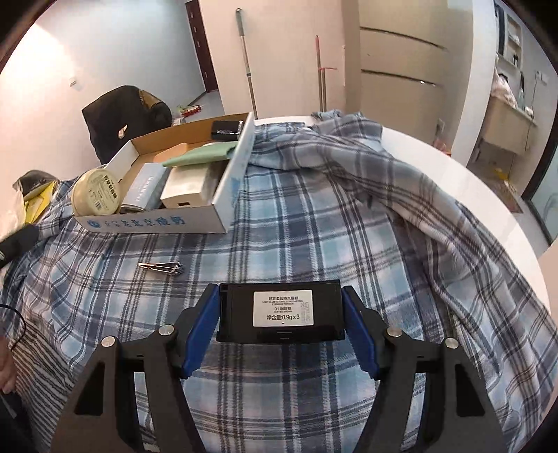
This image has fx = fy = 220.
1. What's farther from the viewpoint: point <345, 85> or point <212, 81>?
point <212, 81>
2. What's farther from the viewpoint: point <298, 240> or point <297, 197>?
point <297, 197>
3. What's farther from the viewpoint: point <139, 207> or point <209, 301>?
point <139, 207>
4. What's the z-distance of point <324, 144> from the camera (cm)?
19.4cm
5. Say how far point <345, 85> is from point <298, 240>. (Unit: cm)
152.5cm
